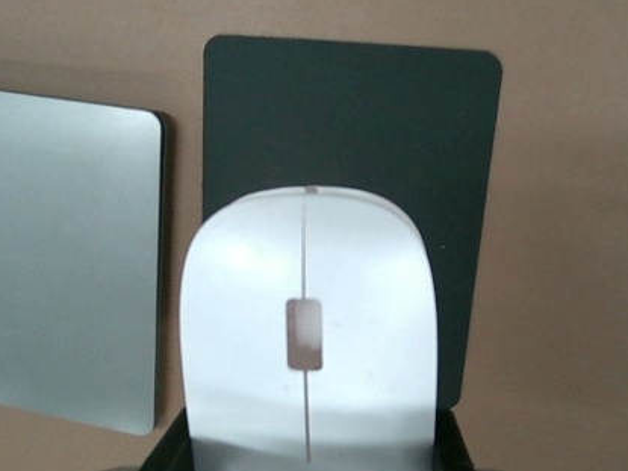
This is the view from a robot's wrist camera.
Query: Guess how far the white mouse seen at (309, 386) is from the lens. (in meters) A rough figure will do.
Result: It's 0.13 meters away.
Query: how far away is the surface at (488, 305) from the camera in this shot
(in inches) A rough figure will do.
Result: Estimated at 13 inches.
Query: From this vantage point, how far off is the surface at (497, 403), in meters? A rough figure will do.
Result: About 0.34 meters.
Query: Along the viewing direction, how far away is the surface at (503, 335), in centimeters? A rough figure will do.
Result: I'd say 33 centimeters.
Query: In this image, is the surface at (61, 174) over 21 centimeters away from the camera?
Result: Yes.
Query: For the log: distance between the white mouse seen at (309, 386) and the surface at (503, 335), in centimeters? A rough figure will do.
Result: Roughly 23 centimeters in a straight line.
